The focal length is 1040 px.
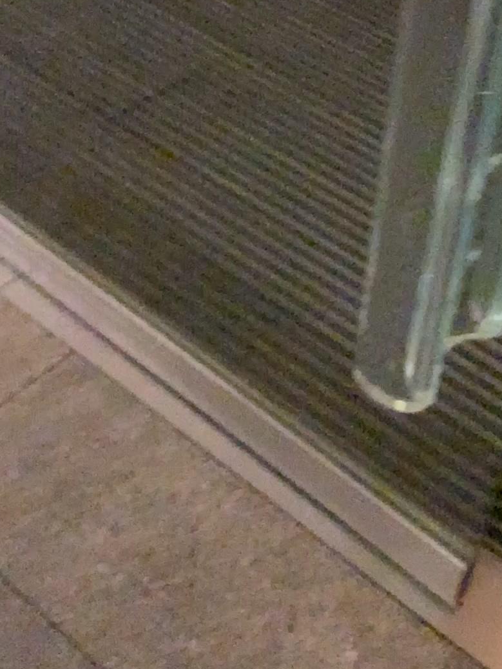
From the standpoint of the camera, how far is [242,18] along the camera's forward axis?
7.42 feet

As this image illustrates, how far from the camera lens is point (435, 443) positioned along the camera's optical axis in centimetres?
153

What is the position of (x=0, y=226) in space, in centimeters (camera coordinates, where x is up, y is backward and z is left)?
(18, -176, 42)

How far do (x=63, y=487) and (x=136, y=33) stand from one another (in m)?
1.14

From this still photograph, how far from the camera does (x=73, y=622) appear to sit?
1328 millimetres

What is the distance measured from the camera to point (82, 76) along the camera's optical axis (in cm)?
210

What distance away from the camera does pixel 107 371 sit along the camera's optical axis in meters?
1.59

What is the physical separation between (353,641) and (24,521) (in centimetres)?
46

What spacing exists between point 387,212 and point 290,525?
680mm

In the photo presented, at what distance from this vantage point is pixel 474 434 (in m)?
1.54

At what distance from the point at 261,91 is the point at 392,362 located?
733 mm

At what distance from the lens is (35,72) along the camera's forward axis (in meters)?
2.11

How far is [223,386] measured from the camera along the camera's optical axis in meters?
1.55

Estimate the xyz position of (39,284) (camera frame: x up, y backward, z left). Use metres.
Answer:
(0.08, -1.71, 0.34)

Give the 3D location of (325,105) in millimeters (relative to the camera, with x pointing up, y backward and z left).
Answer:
(461, -2055, -148)

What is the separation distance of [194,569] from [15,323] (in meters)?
0.51

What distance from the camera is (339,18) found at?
7.46ft
